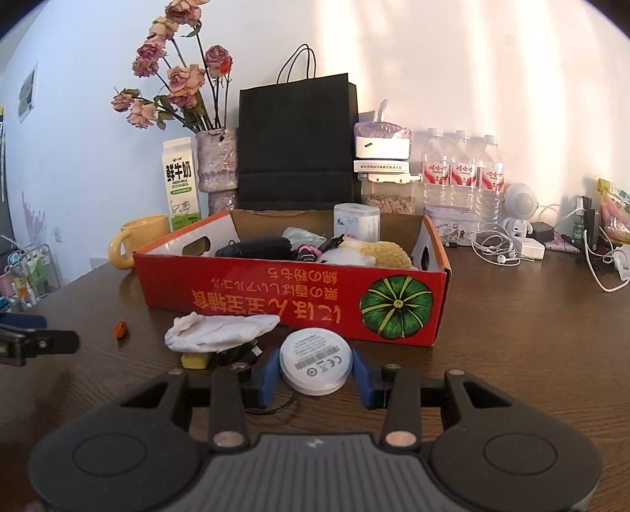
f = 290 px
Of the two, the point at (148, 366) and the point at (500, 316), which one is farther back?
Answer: point at (500, 316)
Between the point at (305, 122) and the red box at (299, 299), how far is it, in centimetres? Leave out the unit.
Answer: 43.1
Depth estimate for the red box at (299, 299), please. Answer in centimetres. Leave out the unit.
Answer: 25.4
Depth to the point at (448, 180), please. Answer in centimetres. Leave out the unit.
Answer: 54.6
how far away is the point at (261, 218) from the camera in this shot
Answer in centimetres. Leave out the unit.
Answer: 48.1
